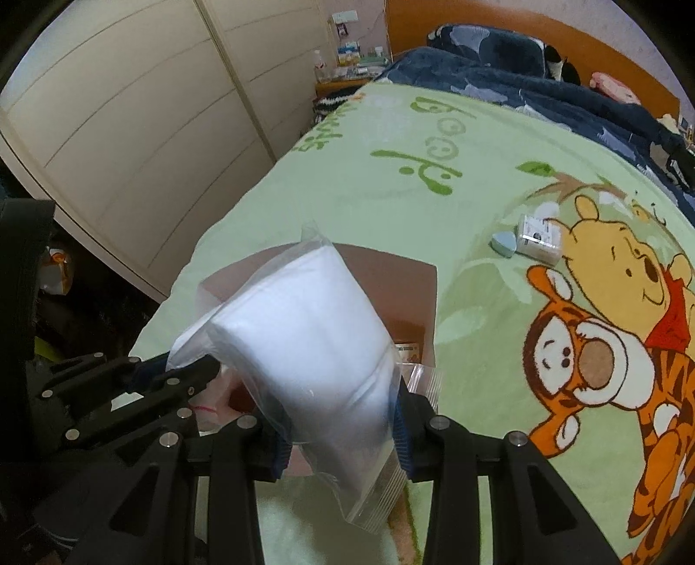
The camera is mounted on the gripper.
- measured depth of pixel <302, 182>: 19.5 inches
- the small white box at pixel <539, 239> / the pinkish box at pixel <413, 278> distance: 11.2 inches
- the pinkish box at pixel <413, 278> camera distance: 7.1 inches
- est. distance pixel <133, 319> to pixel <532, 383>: 55.9 inches
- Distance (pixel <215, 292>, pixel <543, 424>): 15.3 inches
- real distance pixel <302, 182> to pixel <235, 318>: 19.2 inches
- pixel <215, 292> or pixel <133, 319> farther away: pixel <133, 319>
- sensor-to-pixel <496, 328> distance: 11.8 inches
